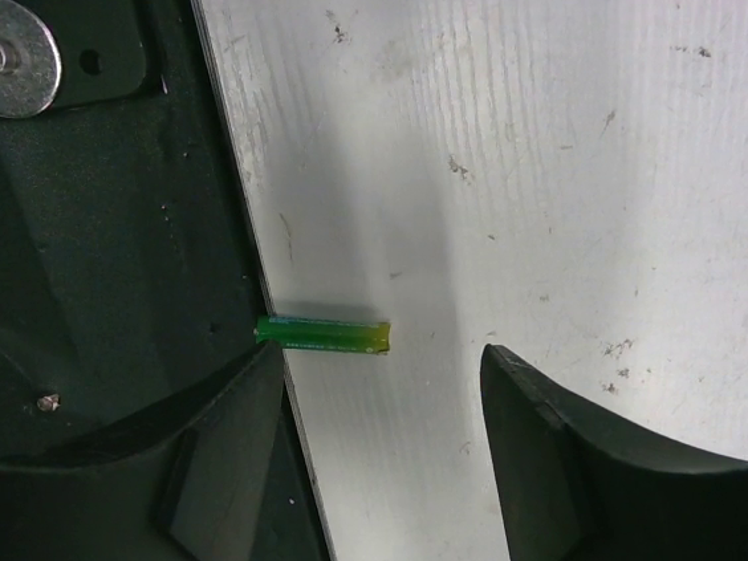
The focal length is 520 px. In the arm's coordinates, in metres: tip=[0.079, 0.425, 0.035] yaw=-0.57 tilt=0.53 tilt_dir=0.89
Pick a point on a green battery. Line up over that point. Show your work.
Green battery: pixel (296, 333)
Spot straight below the gripper: (375, 316)
Error right in the image ≈ -0.026 m
Error up in the image ≈ -0.004 m
Image right, in the arm's axes = (cos(yaw), sin(yaw)) = (cos(-0.57), sin(-0.57)) = (0.842, -0.540)
Image up, in the arm's axes = (-sin(yaw), cos(yaw)) = (0.540, 0.842)
Move = error right * image right + error up * image up = -0.026 * (0.842, -0.540) + (-0.004) * (0.540, 0.842) = (-0.024, 0.011) m
New position = tip + move = (0.079, 0.425) + (-0.024, 0.011) = (0.055, 0.436) m
Distance to move = sqrt((-0.024)^2 + 0.011^2) = 0.026 m
Lined up before moving (within 0.02 m)? 0.026 >= 0.02, so no
